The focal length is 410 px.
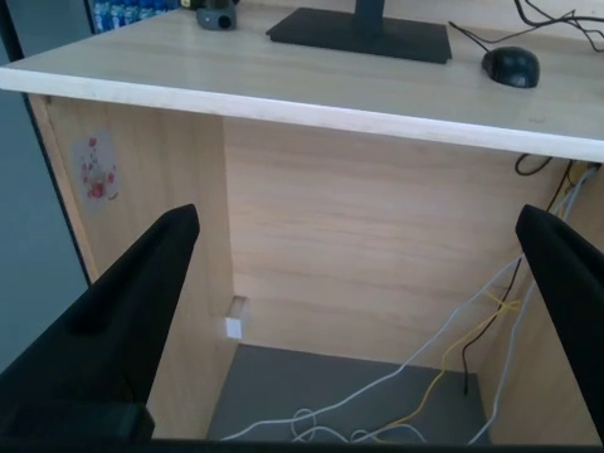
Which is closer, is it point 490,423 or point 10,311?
point 490,423

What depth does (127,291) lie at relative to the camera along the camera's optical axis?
0.096 meters

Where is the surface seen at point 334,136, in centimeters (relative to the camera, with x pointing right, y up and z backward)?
(6.6, 18.0, -83.3)

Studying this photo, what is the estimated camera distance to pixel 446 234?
3.045 feet

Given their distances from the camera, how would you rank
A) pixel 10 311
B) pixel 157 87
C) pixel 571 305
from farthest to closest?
1. pixel 10 311
2. pixel 157 87
3. pixel 571 305

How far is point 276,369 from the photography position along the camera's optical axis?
3.942 ft

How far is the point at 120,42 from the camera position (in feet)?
1.479

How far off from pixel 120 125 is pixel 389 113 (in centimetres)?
34.1

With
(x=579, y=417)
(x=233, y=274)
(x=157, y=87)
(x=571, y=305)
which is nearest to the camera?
(x=571, y=305)

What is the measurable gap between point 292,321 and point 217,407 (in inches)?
12.00

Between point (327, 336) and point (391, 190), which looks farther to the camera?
point (327, 336)

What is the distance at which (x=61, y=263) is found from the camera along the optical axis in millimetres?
1477

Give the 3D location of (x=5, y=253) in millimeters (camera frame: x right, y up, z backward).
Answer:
(-1043, -97, -1517)

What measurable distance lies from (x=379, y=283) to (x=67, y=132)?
0.786 meters

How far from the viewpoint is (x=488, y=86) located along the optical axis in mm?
415

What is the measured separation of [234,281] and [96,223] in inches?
24.36

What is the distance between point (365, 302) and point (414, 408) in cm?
33.2

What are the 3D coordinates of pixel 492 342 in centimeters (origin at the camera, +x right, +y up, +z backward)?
(52.2, -32.0, -108.2)

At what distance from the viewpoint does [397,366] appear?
1.199m

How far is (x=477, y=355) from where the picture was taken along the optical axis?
1118 millimetres

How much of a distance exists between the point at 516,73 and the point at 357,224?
55.8 cm

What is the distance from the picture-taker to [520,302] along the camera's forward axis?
97.0 cm

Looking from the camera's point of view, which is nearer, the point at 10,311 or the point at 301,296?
the point at 301,296
